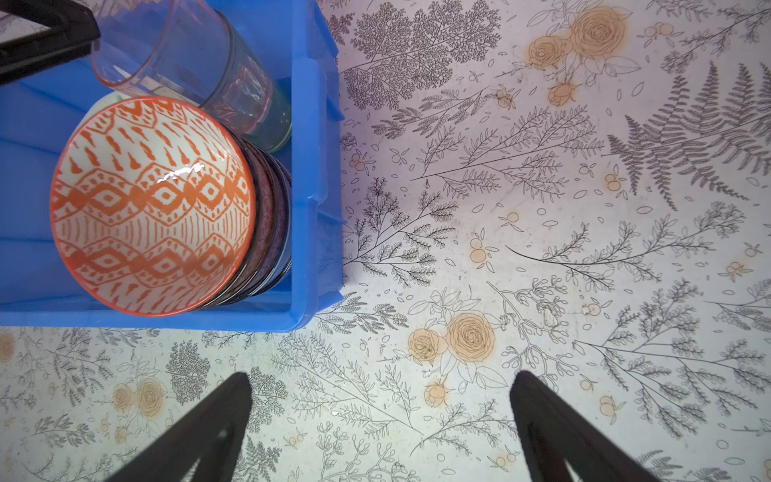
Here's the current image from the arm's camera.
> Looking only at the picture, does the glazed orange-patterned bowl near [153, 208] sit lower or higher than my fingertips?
Higher
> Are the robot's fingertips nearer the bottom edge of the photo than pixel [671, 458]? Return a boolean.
False
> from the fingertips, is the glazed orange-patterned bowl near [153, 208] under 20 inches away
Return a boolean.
True
